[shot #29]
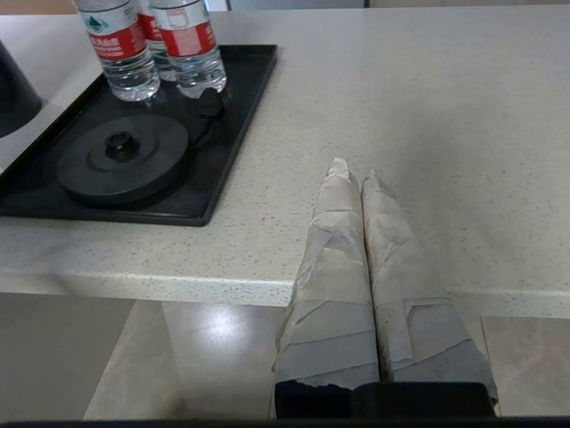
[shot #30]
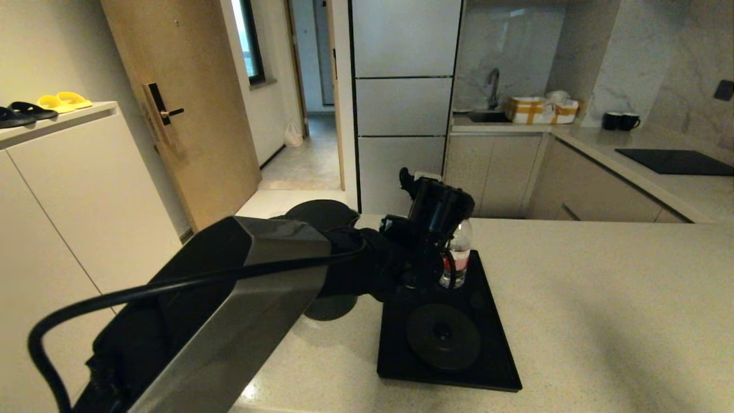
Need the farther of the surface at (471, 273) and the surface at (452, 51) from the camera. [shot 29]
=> The surface at (452, 51)
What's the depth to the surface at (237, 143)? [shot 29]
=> 0.418 m
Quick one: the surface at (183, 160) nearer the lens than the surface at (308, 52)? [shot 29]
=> Yep
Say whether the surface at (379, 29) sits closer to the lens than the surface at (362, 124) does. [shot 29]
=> Nope
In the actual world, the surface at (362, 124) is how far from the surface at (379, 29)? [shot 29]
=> 0.231 m
